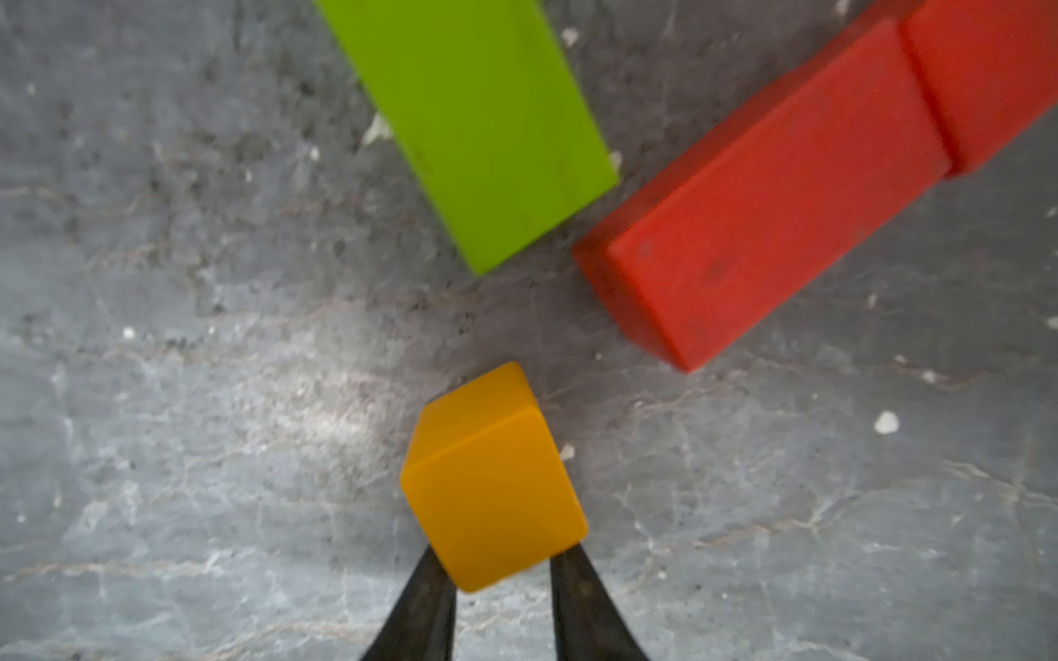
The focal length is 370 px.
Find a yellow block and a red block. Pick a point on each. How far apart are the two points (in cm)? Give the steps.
Yellow block: at (486, 487), depth ≈ 7.1 cm
Red block: at (828, 152), depth ≈ 6.5 cm
Difference across the image ≈ 8.3 cm
Depth difference = 7.1 − 6.5 = 0.6 cm
Distance = √(difference across the image² + depth difference²) = √(8.3² + 0.6²) = 8.3 cm
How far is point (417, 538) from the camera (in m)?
0.11
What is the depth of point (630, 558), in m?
0.11
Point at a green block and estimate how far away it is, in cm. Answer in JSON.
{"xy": [460, 65], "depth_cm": 5.7}
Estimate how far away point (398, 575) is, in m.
0.11
